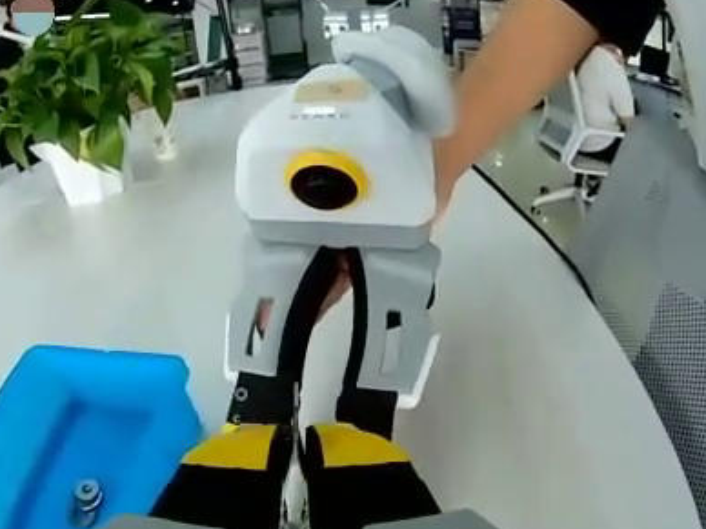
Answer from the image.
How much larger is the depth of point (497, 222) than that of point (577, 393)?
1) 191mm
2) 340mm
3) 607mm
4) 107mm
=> 1
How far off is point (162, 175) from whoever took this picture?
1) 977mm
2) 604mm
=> 2
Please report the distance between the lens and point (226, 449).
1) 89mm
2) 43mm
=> 1
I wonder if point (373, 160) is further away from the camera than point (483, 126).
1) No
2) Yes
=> 1
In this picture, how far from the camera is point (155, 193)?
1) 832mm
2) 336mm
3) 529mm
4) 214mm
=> 3
